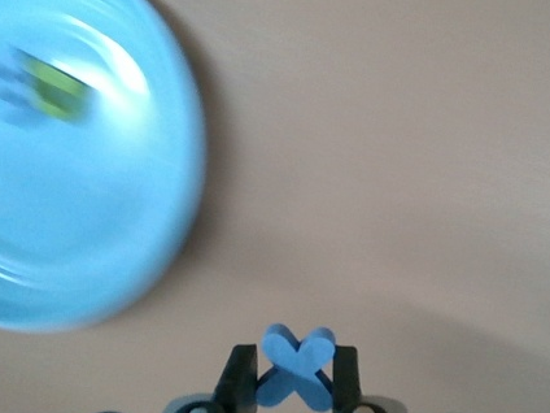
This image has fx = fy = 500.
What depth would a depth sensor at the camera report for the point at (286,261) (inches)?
10.6 in
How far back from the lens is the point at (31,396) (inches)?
12.2 in
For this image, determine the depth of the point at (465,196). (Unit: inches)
9.8 in
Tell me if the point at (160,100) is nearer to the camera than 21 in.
yep
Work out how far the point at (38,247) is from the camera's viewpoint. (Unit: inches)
11.3 in
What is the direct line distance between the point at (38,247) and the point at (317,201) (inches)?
6.1 in
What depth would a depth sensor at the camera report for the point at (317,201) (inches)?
10.4 in
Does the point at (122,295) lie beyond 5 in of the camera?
yep
